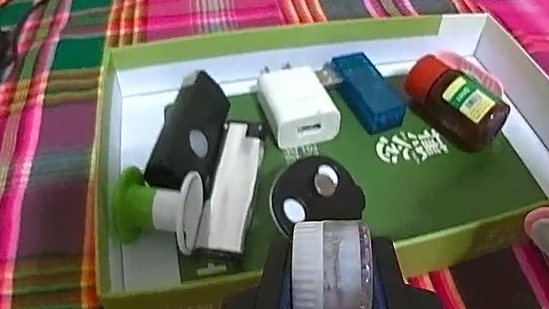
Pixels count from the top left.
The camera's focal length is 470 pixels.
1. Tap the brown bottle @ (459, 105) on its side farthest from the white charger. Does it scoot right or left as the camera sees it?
Left
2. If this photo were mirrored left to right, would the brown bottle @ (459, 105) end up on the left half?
Yes
